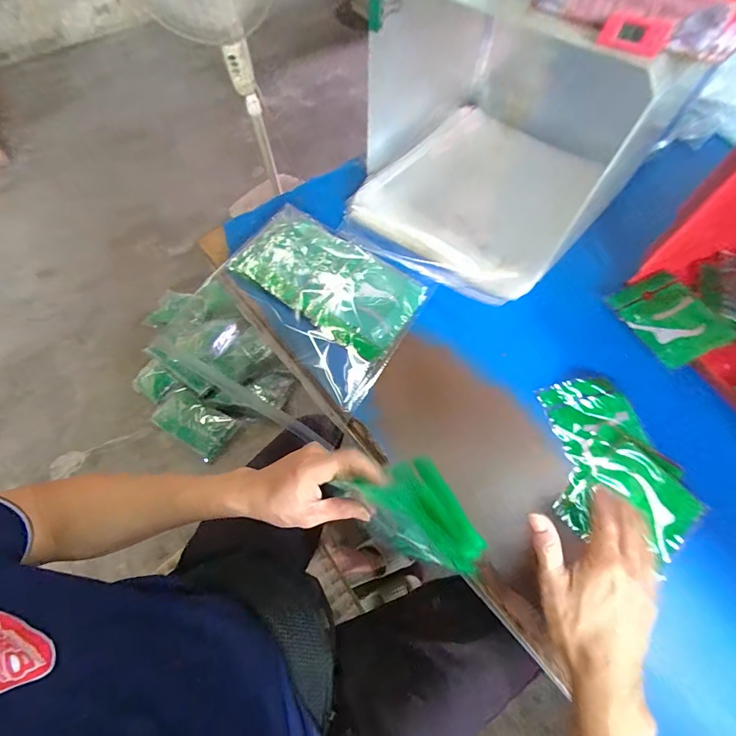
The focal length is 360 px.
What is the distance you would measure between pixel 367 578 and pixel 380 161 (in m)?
0.986

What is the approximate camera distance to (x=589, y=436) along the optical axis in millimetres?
449

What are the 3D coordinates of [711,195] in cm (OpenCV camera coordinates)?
(38.7, -19.5, 41.0)

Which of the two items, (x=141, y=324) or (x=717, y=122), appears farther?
(x=141, y=324)

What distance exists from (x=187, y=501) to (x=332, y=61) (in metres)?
2.370

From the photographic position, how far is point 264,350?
1.220 metres

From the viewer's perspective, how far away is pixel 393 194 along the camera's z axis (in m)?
0.632

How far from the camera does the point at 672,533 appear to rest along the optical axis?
404 mm

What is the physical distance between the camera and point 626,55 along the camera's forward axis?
1.085 ft

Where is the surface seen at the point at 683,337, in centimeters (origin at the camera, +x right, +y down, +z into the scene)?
(42.9, -4.1, 49.4)

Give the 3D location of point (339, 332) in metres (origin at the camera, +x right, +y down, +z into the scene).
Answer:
(-0.039, -0.051, 0.513)

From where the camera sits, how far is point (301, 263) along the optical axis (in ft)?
1.831

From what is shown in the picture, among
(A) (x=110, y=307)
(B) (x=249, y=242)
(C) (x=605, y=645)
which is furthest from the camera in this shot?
(A) (x=110, y=307)

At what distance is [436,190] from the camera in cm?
68.6

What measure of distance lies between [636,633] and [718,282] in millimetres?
496

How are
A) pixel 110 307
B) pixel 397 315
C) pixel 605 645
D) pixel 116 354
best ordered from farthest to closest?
pixel 110 307 > pixel 116 354 > pixel 397 315 > pixel 605 645

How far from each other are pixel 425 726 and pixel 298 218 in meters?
0.695

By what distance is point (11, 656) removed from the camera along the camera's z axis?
212mm

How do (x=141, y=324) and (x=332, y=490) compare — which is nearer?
(x=332, y=490)

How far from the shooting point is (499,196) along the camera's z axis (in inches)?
29.59

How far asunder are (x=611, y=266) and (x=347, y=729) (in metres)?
0.705

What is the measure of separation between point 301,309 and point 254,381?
30.85 inches

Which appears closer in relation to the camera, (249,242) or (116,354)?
(249,242)
